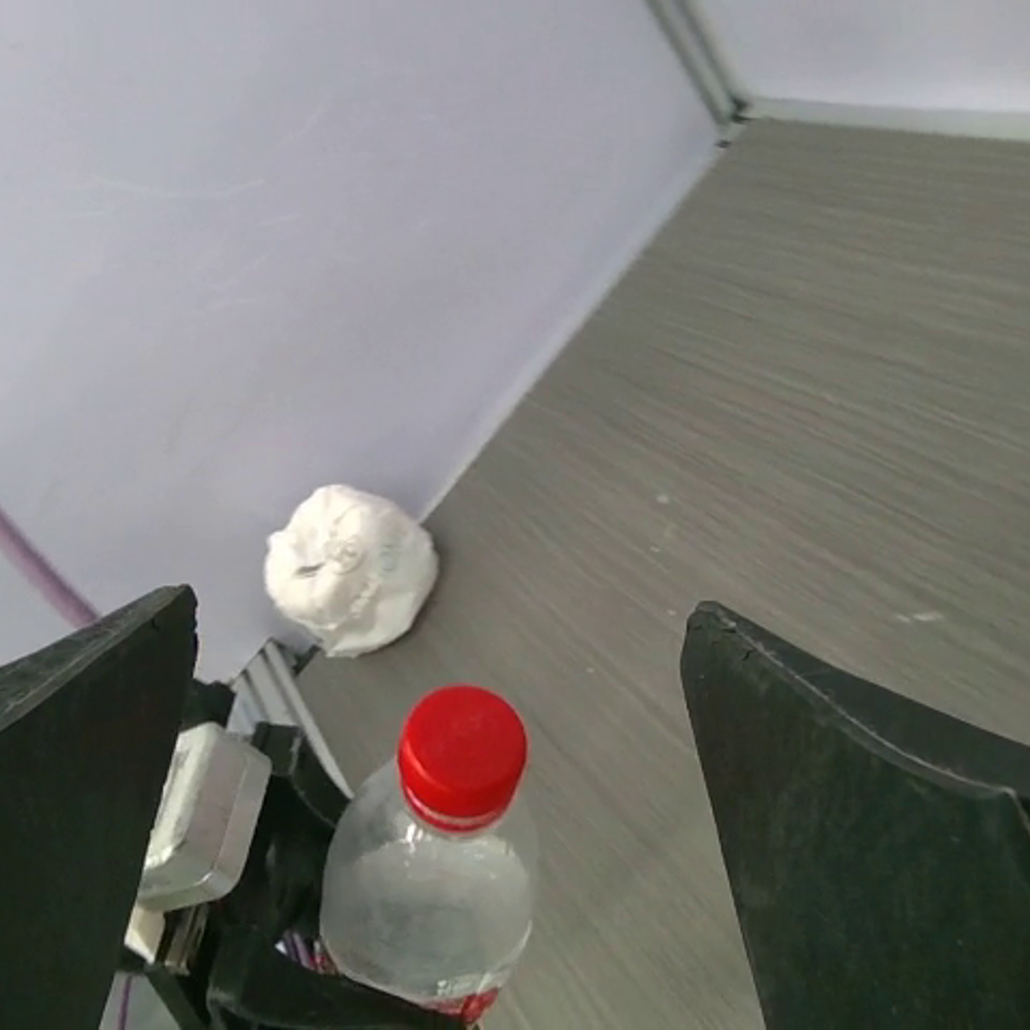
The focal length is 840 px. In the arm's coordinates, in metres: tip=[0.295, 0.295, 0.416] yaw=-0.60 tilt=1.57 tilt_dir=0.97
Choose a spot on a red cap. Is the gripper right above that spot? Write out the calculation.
Red cap: pixel (462, 752)
Going straight down, the gripper lands at: (971, 978)
Error right in the picture ≈ -0.036 m
Error up in the picture ≈ 0.002 m
Picture right, in the arm's axes = (cos(yaw), sin(yaw)) = (cos(-0.60), sin(-0.60)) = (0.825, -0.565)
Picture up, in the arm's axes = (-sin(yaw), cos(yaw)) = (0.565, 0.825)
Move = error right × picture right + error up × picture up = -0.036 × (0.825, -0.565) + 0.002 × (0.565, 0.825) = (-0.029, 0.022) m
Goal = tip + move = (0.295, 0.295) + (-0.029, 0.022) = (0.266, 0.317) m
Length of the move = √((-0.029)² + 0.022²) = 0.036 m
Lined up (within 0.02 m)? 0.036 ≥ 0.02, so no
